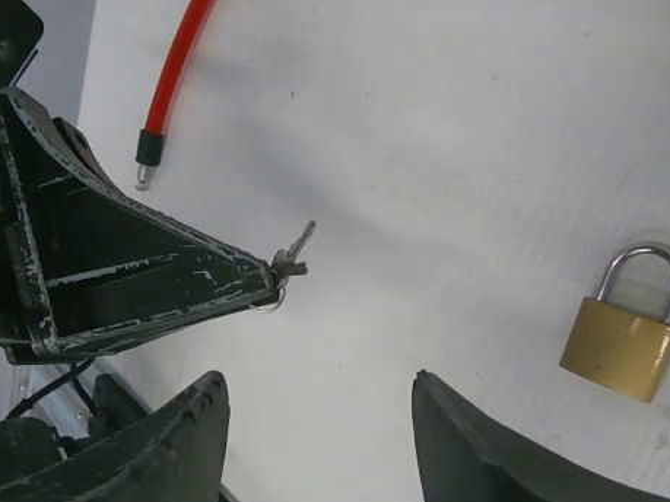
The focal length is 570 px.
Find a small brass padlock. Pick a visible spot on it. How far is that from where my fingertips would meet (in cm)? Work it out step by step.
Where the fingertips would meet: at (320, 385), depth ≈ 14.9 cm
Small brass padlock: at (618, 349), depth ≈ 21.9 cm
Ahead = object depth - fingertip depth = 21.9 - 14.9 = 7.0 cm
Right of the fingertips ≈ 11.5 cm
Down from the fingertips ≈ -0.5 cm
Straight-line distance = √(ahead² + right² + down²) = √(7.0² + 11.5² + (-0.5)²) = 13.5 cm
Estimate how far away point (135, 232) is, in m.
0.211
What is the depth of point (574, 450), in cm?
24.5
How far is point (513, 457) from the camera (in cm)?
9.0
